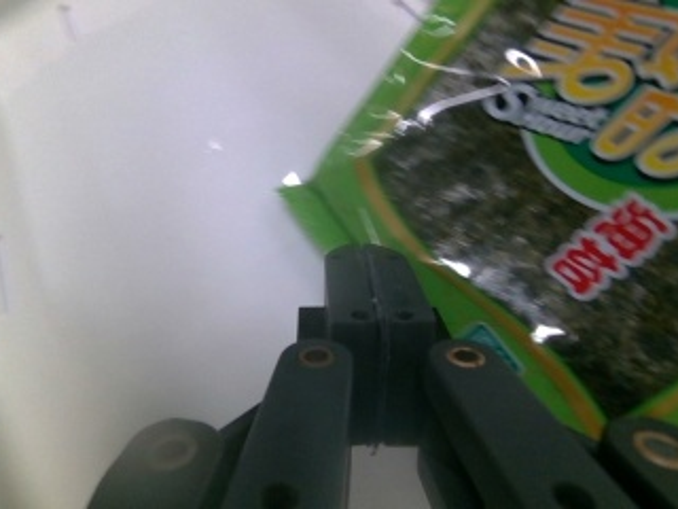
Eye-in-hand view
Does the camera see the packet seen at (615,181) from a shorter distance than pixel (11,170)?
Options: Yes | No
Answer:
Yes
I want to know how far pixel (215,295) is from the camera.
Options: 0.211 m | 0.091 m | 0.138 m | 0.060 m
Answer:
0.138 m
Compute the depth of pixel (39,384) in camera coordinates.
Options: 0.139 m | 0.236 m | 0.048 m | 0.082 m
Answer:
0.139 m
